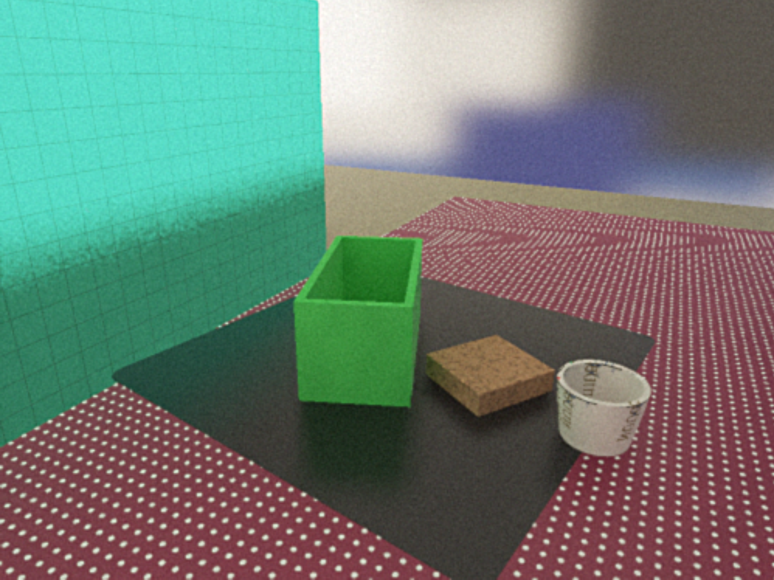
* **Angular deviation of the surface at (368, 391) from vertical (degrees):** 0 degrees
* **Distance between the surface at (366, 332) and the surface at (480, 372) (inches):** 4.2 inches
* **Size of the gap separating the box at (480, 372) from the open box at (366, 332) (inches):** 0.4 inches
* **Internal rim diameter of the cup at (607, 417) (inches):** 2.3 inches
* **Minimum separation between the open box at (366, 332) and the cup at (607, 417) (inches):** 4.5 inches
